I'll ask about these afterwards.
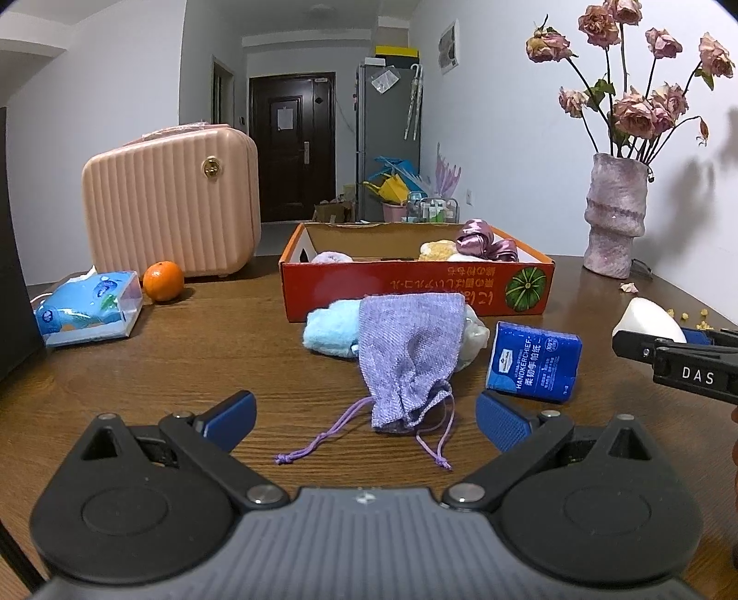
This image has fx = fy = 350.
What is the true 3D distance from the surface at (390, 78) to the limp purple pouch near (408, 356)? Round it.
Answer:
3.1 m
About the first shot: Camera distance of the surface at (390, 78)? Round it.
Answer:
2.5 m
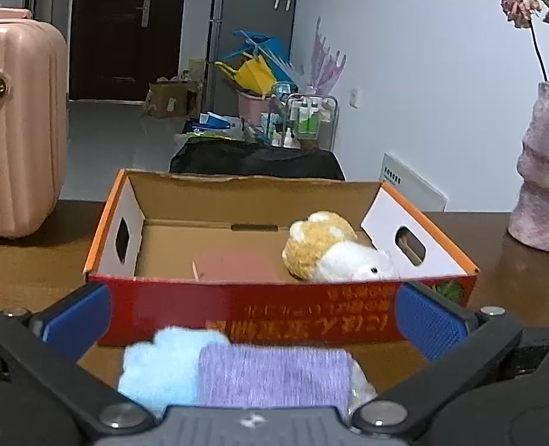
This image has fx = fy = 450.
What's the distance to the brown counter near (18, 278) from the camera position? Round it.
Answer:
0.4 m
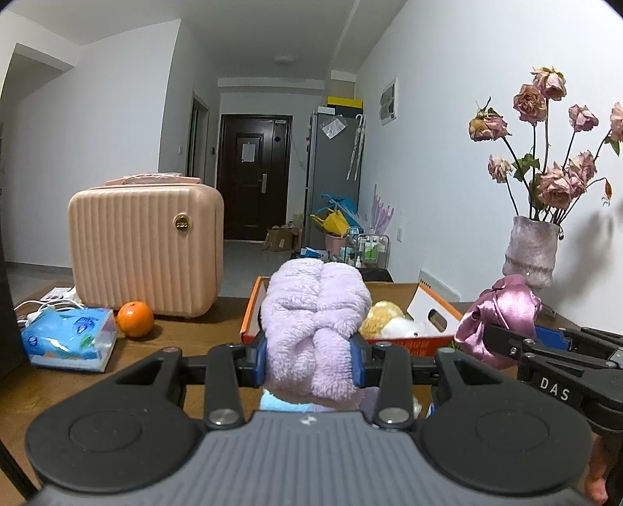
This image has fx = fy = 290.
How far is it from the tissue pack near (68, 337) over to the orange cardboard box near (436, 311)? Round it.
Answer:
0.6 m
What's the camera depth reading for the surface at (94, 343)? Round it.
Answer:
0.3 m
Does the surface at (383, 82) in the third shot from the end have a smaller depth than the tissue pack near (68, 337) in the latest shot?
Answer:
no
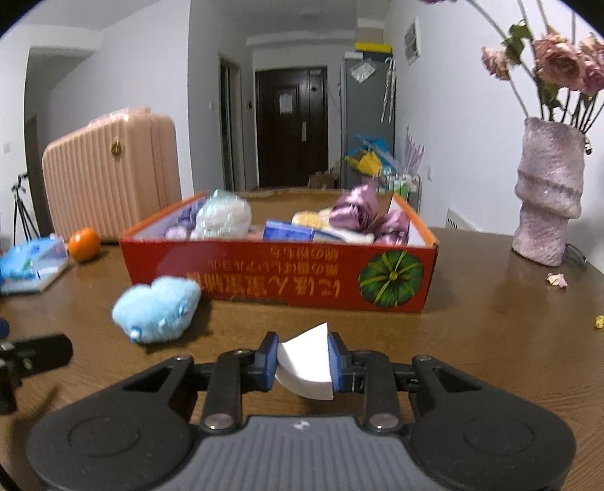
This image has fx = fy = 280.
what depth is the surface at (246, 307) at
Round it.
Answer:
0.3 m
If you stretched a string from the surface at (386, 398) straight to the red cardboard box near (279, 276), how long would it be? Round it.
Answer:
0.2 m
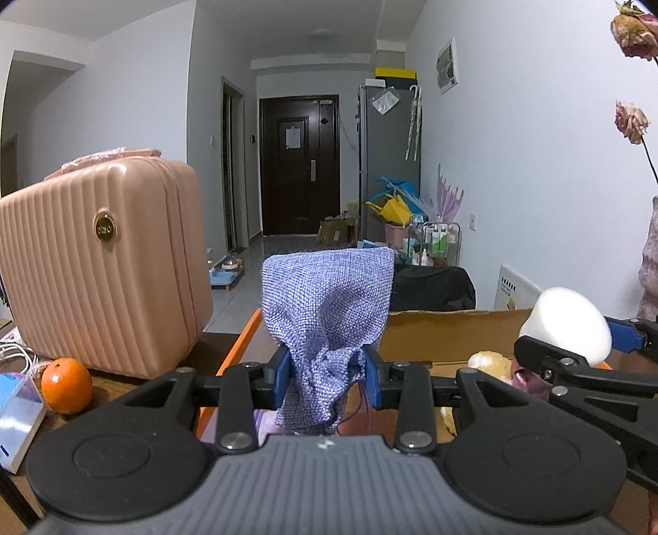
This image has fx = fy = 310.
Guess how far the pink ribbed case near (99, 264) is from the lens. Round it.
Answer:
0.2 m
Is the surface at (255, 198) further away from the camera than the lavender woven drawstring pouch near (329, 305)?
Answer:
yes
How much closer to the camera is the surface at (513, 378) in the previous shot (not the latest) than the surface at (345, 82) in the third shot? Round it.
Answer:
3.1 m
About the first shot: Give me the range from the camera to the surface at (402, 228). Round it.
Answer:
0.6 m
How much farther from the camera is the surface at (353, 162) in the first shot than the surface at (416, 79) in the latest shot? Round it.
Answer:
2.1 m
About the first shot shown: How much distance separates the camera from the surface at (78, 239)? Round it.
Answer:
2.3 m
